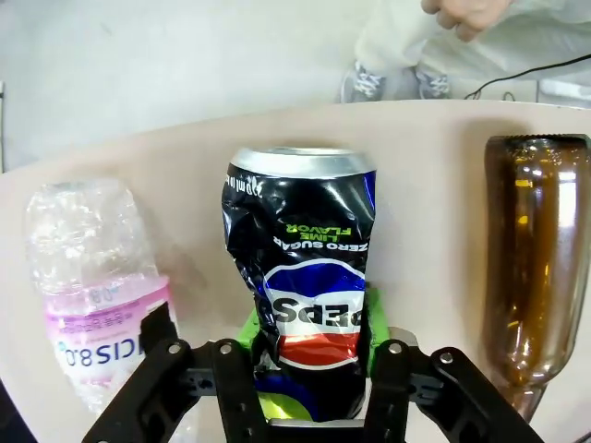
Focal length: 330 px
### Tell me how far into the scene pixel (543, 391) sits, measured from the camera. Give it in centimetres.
approx. 13 cm

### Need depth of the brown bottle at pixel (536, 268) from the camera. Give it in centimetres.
approx. 11 cm

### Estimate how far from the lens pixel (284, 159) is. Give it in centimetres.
approx. 10 cm

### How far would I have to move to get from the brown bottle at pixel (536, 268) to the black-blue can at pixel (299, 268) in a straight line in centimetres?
approx. 9 cm

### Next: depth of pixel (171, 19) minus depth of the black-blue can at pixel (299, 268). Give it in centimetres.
approx. 71 cm

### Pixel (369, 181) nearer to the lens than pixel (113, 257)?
yes

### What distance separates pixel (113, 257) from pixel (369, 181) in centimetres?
approx. 10 cm

